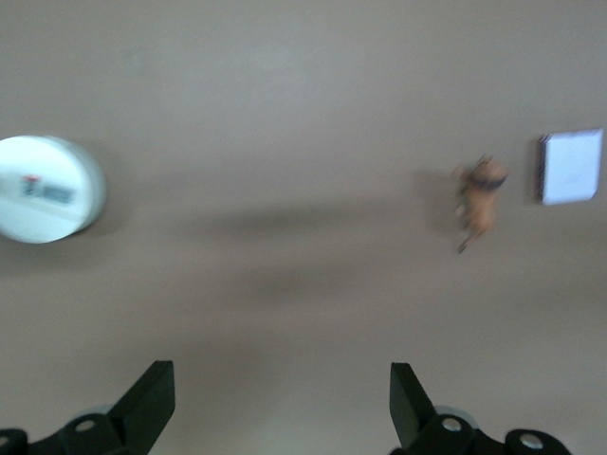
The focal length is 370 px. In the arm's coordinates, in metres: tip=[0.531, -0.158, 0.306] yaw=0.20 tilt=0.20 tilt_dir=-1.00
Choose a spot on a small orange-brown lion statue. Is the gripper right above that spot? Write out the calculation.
Small orange-brown lion statue: at (481, 182)
Where the gripper would land: (279, 215)
Gap right in the image ≈ 0.244 m
Gap up in the image ≈ 0.037 m
Image right, in the arm's axes = (cos(yaw), sin(yaw)) = (cos(0.20), sin(0.20)) = (0.980, 0.199)
Image up, in the arm's axes = (-sin(yaw), cos(yaw)) = (-0.199, 0.980)
Move = gap right × image right + gap up × image up = 0.244 × (0.980, 0.199) + 0.037 × (-0.199, 0.980) = (0.232, 0.085) m
New position = tip + move = (0.531, -0.158) + (0.232, 0.085) = (0.763, -0.073) m
Length of the move = √(0.232² + 0.085²) = 0.247 m
Lined up (within 0.02 m)? 0.247 ≥ 0.02, so no
